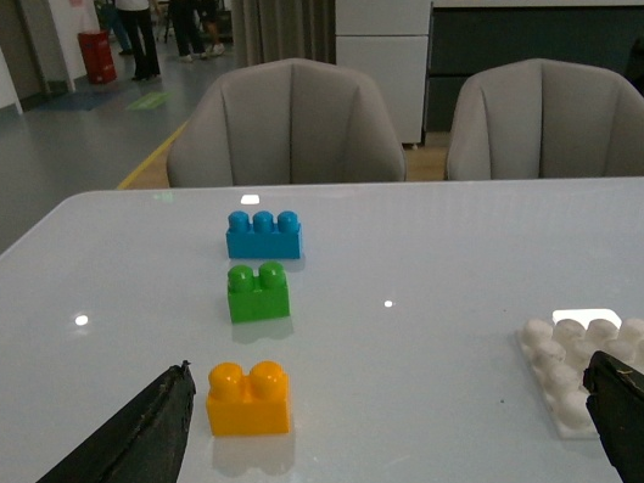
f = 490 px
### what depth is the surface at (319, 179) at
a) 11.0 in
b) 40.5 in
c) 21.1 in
b

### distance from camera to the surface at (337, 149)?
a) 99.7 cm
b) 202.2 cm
a

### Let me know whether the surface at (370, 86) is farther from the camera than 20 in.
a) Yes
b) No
a

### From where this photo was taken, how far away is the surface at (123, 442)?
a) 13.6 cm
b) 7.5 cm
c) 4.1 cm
b

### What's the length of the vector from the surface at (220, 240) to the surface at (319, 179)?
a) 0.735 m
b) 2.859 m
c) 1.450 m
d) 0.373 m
d

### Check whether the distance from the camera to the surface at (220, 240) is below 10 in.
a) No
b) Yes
a

